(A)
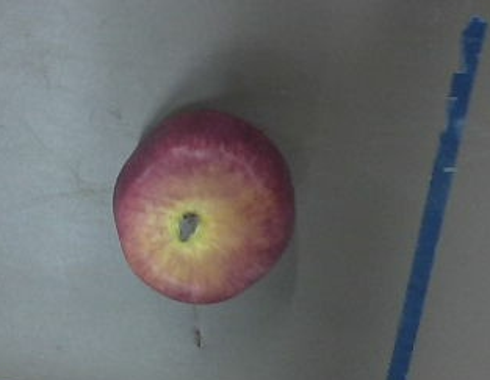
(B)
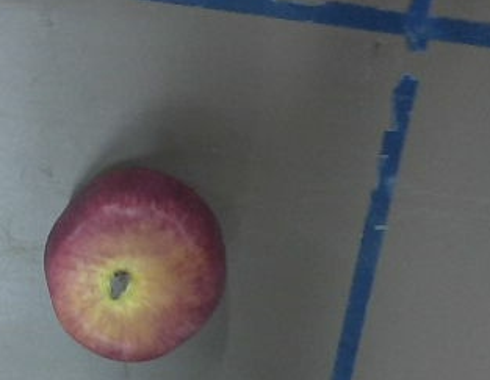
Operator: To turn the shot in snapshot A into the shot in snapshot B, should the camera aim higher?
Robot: yes
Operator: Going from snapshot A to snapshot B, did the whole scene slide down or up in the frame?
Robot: down
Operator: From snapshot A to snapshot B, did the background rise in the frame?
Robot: no
